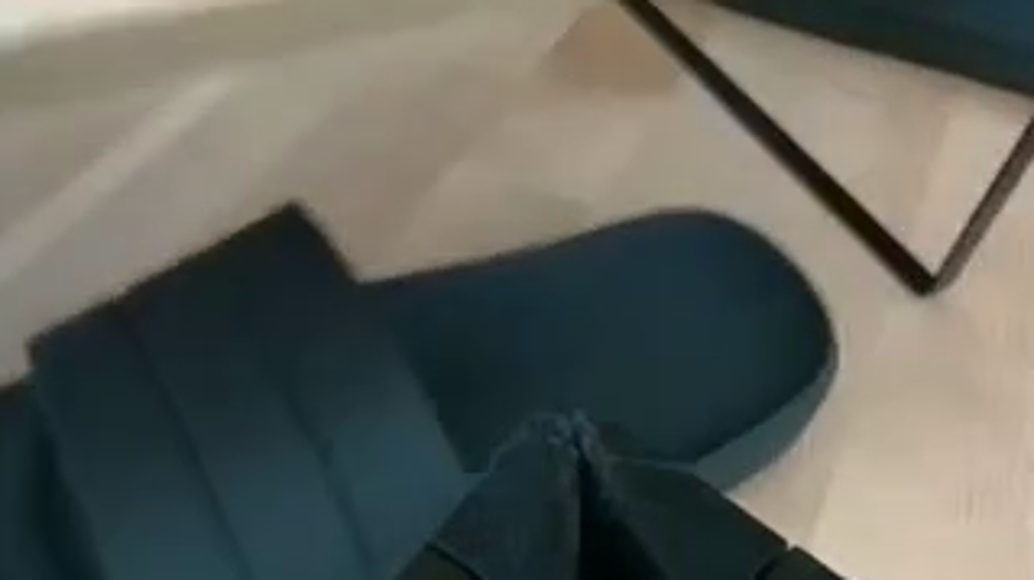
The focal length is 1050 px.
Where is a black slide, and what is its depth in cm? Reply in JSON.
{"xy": [166, 503], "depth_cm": 18.3}
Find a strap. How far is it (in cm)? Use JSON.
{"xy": [260, 474], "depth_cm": 18.6}
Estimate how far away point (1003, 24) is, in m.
0.43
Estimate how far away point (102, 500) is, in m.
0.18
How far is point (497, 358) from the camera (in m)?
0.25
